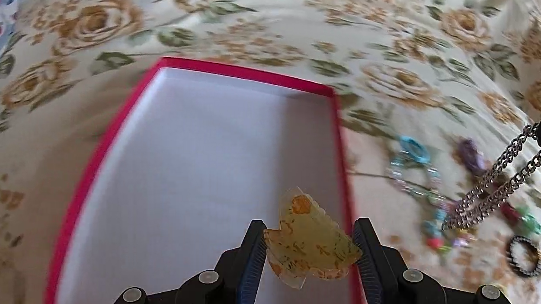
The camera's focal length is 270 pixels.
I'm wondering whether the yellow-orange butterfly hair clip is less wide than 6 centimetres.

Yes

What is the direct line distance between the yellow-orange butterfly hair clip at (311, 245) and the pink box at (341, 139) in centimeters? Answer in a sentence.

The direct distance between the yellow-orange butterfly hair clip and the pink box works out to 15.9 centimetres.

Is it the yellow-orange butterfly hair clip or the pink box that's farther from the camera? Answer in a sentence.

Measured from the camera, the farther of the yellow-orange butterfly hair clip and the pink box is the pink box.

